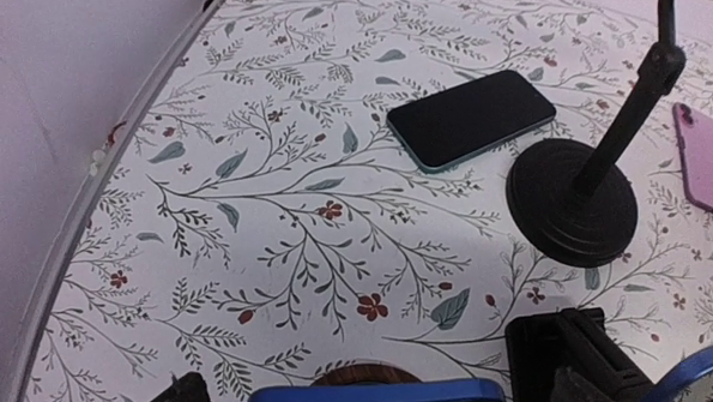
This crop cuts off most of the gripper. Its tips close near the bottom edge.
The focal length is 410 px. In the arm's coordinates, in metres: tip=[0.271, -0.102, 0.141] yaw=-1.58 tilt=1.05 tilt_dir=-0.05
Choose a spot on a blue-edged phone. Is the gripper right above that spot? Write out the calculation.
Blue-edged phone: at (446, 127)
Where the gripper would land: (380, 400)
Gap right in the image: about 0.062 m
Gap up in the image: about 0.217 m
Image right, in the arm's axes = (cos(yaw), sin(yaw)) = (cos(-1.58), sin(-1.58)) = (-0.009, -1.000)
Image up, in the arm's axes = (-sin(yaw), cos(yaw)) = (1.000, -0.009)
Move = gap right * image right + gap up * image up = 0.062 * (-0.009, -1.000) + 0.217 * (1.000, -0.009) = (0.216, -0.064) m
Goal = tip + move = (0.271, -0.102) + (0.216, -0.064) = (0.487, -0.166) m
Length of the move = sqrt(0.216^2 + (-0.064)^2) = 0.225 m
Lined up (within 0.02 m)? 0.225 >= 0.02, so no
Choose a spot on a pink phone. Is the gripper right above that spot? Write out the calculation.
Pink phone: at (710, 187)
Where the gripper would land: (380, 400)
Gap right in the image: about 0.328 m
Gap up in the image: about 0.168 m
Image right, in the arm's axes = (cos(yaw), sin(yaw)) = (cos(-1.58), sin(-1.58)) = (-0.009, -1.000)
Image up, in the arm's axes = (-sin(yaw), cos(yaw)) = (1.000, -0.009)
Move = gap right * image right + gap up * image up = 0.328 * (-0.009, -1.000) + 0.168 * (1.000, -0.009) = (0.165, -0.330) m
Goal = tip + move = (0.271, -0.102) + (0.165, -0.330) = (0.436, -0.432) m
Length of the move = sqrt(0.165^2 + (-0.330)^2) = 0.369 m
Lined up (within 0.02 m)? 0.369 >= 0.02, so no
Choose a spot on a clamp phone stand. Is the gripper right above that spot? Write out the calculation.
Clamp phone stand: at (570, 199)
Where the gripper would land: (380, 400)
Gap right in the image: about 0.149 m
Gap up in the image: about 0.144 m
Image right, in the arm's axes = (cos(yaw), sin(yaw)) = (cos(-1.58), sin(-1.58)) = (-0.009, -1.000)
Image up, in the arm's axes = (-sin(yaw), cos(yaw)) = (1.000, -0.009)
Move = gap right * image right + gap up * image up = 0.149 * (-0.009, -1.000) + 0.144 * (1.000, -0.009) = (0.143, -0.150) m
Goal = tip + move = (0.271, -0.102) + (0.143, -0.150) = (0.414, -0.252) m
Length of the move = sqrt(0.143^2 + (-0.150)^2) = 0.207 m
Lined up (within 0.02 m)? 0.207 >= 0.02, so no
